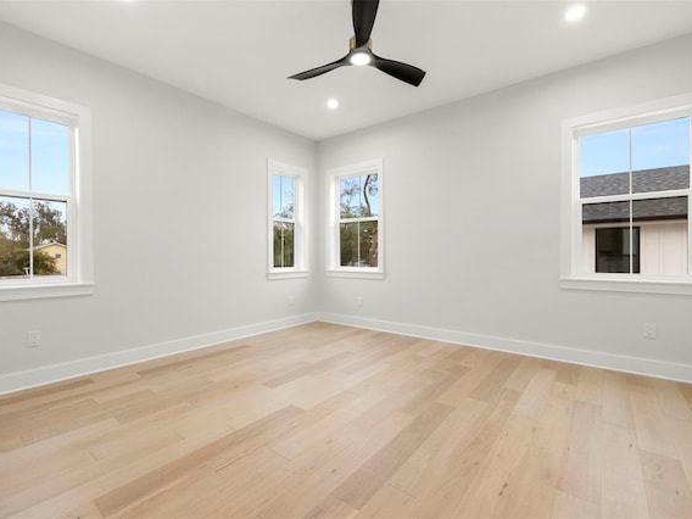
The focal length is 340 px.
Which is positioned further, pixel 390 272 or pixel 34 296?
pixel 390 272

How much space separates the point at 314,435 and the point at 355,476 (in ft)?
1.43

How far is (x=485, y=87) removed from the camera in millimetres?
3729

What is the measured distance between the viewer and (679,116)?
2973 mm

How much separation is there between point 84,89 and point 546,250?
466cm

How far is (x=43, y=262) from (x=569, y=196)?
487 centimetres

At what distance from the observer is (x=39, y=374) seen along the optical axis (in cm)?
276

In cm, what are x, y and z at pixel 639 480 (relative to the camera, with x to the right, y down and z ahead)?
(140, 105, 162)

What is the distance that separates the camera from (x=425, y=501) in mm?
1480

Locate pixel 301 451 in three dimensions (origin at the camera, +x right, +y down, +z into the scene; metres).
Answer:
(-0.24, 1.05, 1.85)

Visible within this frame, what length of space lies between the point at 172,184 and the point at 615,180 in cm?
446

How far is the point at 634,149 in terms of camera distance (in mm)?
3177

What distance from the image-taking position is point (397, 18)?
262 cm

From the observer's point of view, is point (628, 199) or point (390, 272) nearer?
point (628, 199)

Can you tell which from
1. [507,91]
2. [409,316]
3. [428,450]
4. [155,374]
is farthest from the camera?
[409,316]

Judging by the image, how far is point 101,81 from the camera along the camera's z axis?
313cm

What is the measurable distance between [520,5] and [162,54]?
3014 millimetres

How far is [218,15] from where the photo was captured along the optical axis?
259 centimetres

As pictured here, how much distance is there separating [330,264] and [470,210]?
2300 millimetres

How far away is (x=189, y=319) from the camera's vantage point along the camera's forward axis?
3.79 m

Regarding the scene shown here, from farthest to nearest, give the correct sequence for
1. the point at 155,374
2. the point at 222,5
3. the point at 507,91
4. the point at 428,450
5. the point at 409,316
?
the point at 409,316 > the point at 507,91 > the point at 155,374 > the point at 222,5 > the point at 428,450

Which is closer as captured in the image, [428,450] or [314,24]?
[428,450]

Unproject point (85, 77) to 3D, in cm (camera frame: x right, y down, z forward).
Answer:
(-235, -164, 304)
